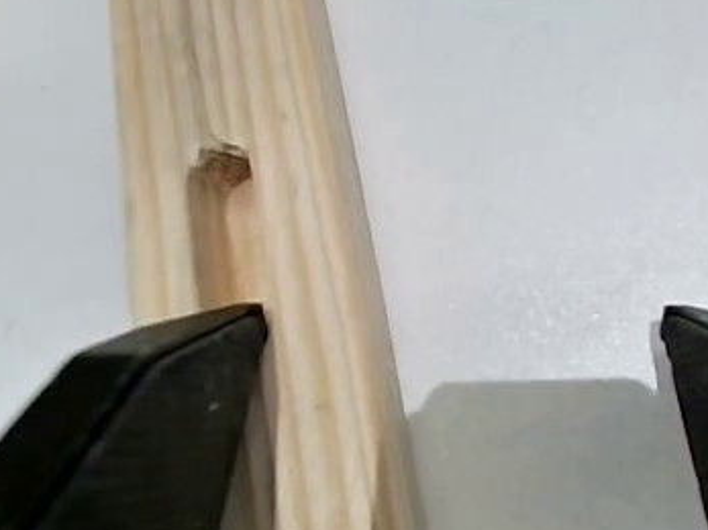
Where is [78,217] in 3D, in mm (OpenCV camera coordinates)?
(-58, -10, 146)

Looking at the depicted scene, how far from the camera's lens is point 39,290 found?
144 mm

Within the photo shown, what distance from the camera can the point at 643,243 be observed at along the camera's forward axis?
0.339 ft

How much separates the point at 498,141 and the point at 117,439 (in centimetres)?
8.4

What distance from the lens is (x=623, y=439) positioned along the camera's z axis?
96mm

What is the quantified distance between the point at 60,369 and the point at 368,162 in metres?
0.071

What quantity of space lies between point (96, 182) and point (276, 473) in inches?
3.23

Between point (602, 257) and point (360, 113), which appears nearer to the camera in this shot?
point (602, 257)

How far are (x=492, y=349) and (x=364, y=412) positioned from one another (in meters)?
0.027

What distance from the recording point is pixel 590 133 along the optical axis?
0.369 feet

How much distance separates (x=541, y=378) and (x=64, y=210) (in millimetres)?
108

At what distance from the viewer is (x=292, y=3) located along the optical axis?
0.126m

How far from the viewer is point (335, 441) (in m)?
0.097

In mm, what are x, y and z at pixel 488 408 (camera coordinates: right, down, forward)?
(23, 25, 106)

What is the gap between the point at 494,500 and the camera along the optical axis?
99 mm

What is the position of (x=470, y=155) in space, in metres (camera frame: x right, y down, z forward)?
(0.023, -0.021, 0.120)

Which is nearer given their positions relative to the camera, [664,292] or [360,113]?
[664,292]

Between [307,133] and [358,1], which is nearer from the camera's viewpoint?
[307,133]

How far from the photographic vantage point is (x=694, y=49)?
0.109 meters

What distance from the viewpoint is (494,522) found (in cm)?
9.8

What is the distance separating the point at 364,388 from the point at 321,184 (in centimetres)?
3.6
